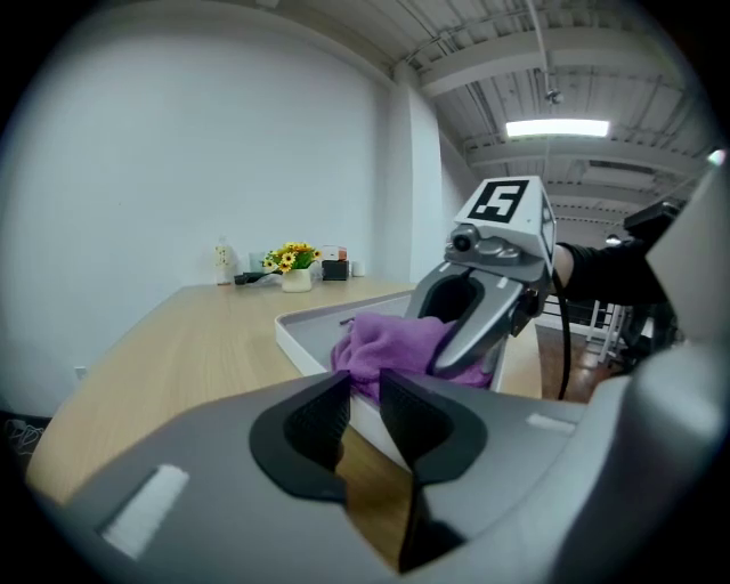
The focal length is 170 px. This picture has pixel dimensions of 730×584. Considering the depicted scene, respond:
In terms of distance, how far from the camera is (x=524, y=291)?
0.355 feet

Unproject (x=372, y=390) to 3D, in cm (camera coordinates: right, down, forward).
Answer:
(0.5, 6.5, 10.2)

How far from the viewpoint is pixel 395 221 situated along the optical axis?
1208 millimetres

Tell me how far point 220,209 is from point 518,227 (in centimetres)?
97.5

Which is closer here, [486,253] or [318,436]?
[318,436]

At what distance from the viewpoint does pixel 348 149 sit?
967 mm

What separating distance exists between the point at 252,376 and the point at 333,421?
0.11 meters

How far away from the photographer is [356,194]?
3.498ft

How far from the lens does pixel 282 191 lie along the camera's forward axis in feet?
2.54

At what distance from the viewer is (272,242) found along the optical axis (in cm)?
79.1

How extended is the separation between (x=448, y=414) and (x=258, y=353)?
0.689 ft

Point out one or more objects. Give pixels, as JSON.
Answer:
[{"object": "strip light", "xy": [554, 129]}]

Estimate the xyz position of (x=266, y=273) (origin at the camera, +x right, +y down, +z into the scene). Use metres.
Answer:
(-0.425, -0.073, 0.687)

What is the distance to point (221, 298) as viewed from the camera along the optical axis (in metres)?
0.41

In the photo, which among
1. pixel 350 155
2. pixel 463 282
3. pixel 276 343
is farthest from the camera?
pixel 350 155

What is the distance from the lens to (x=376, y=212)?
46.98 inches

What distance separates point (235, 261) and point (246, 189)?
1.153 feet

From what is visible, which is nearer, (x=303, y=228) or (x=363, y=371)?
(x=363, y=371)
